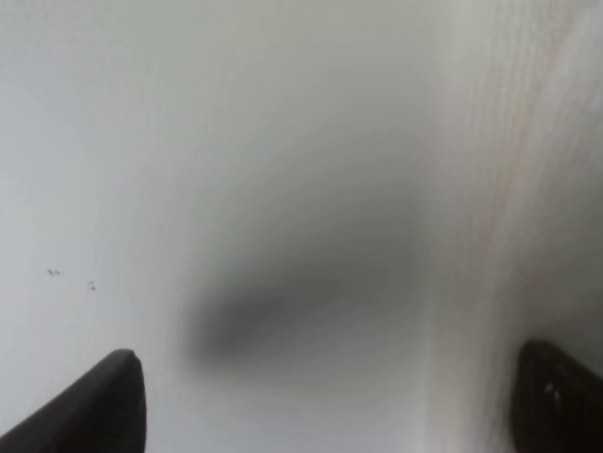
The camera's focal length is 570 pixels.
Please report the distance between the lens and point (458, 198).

12.5cm, roughly.

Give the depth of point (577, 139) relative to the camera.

I'd estimate 11.4cm.

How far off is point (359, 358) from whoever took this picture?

Roughly 13.9cm from the viewpoint.

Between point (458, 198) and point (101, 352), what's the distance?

It comes to 9.2cm.

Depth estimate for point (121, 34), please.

It's roughly 12.3cm from the lens.

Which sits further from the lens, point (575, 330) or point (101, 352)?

Point (101, 352).

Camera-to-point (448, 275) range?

About 13.0cm.

